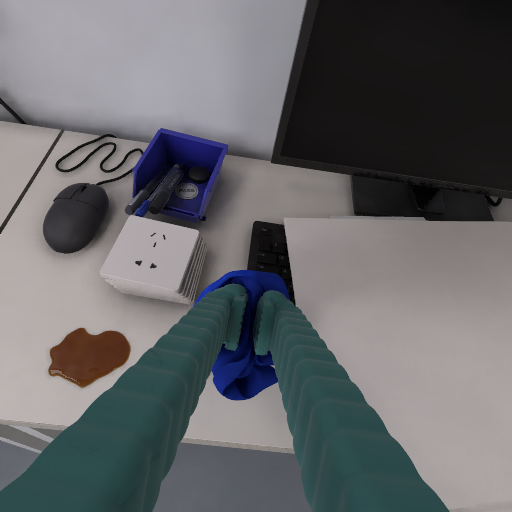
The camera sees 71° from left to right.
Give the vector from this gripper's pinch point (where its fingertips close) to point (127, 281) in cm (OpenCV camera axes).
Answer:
(-13.2, -2.4, 8.4)

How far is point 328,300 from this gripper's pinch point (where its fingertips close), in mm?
157

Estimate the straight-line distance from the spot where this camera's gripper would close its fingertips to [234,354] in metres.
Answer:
0.04

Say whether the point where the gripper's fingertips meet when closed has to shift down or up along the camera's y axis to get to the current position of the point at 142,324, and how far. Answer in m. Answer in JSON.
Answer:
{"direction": "down", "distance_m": 0.025}

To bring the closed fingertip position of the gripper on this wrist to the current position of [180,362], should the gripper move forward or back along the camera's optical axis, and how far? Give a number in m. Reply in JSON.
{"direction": "back", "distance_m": 0.162}

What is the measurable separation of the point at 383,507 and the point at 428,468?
13.53 inches

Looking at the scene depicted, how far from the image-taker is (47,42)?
47.1 centimetres

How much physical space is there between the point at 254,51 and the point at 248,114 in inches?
3.57

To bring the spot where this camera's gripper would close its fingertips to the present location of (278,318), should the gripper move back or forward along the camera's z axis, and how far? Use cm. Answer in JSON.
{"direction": "back", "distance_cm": 4.4}

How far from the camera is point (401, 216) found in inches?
21.02

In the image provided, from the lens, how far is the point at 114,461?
0.254 ft

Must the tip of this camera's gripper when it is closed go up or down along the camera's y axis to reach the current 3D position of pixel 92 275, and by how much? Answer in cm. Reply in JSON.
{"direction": "up", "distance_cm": 2.8}

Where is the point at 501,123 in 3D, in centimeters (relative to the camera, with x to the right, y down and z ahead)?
(28.0, -15.1, 41.1)

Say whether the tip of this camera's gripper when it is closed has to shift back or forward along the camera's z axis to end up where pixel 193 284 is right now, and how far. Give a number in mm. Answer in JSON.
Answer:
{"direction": "forward", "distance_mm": 123}

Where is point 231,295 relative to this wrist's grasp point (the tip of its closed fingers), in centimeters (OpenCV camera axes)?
(-1.5, -2.0, -1.6)

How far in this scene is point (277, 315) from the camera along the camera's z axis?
0.26m

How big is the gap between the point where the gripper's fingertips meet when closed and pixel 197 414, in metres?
0.13

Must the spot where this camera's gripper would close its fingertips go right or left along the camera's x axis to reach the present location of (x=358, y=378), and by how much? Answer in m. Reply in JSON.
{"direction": "right", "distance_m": 0.115}

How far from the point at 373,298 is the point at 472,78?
0.25m

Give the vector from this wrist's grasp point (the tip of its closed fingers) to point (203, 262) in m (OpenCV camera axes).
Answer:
(-0.062, -0.043, 0.159)
